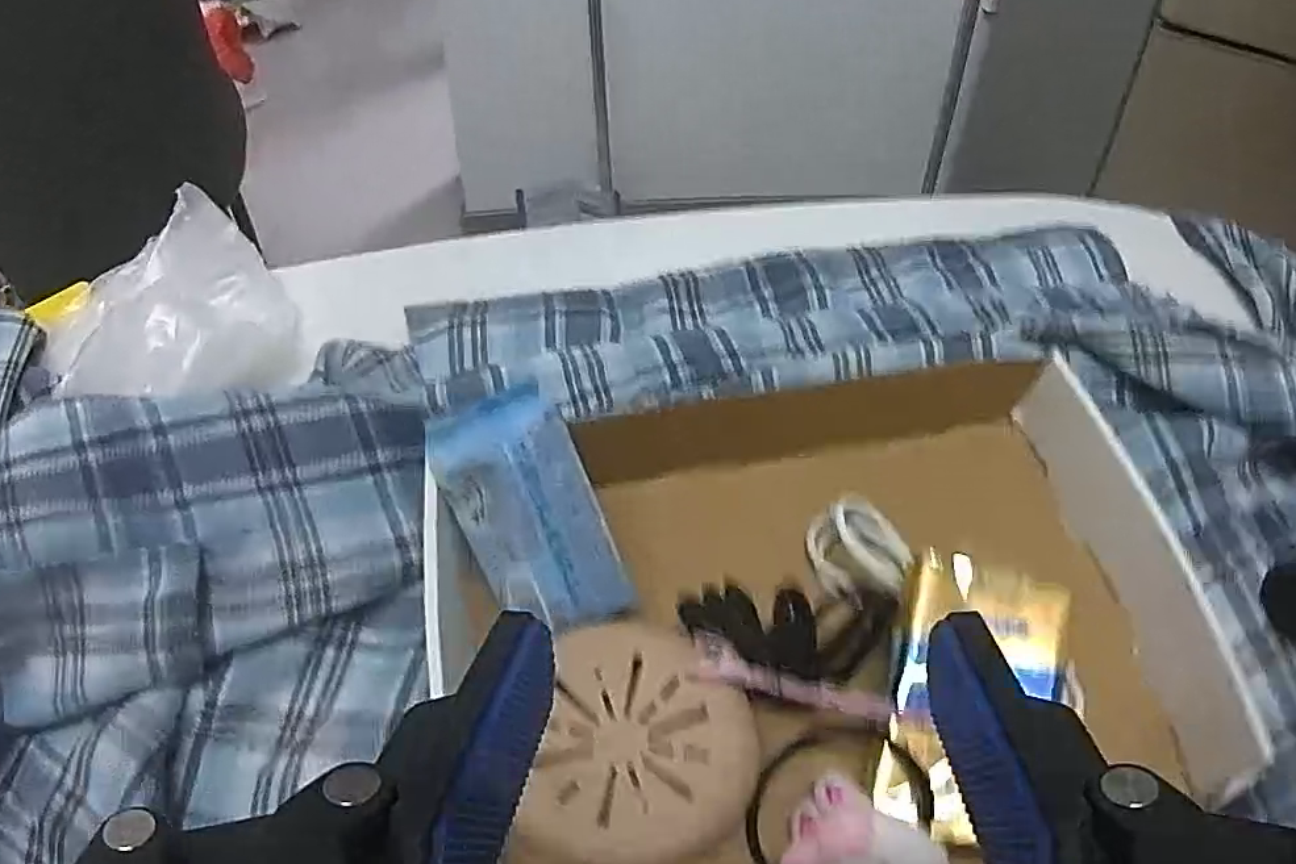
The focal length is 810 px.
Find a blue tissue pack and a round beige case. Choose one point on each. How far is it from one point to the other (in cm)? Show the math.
Blue tissue pack: pixel (503, 459), depth ≈ 22.8 cm
Round beige case: pixel (649, 756), depth ≈ 22.0 cm
Offset across the image ≈ 9.6 cm
Depth offset = 22.8 - 22.0 = 0.8 cm
Straight-line distance = √(offset across the image² + depth offset²) = √(9.6² + 0.8²) = 9.6 cm
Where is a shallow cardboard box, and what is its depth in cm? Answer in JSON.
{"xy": [986, 459], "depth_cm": 31.7}
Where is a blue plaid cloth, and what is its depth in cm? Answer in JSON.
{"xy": [130, 601], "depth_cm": 20.0}
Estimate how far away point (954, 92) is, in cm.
103.7
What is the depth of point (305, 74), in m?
2.01
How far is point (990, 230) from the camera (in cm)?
43.3
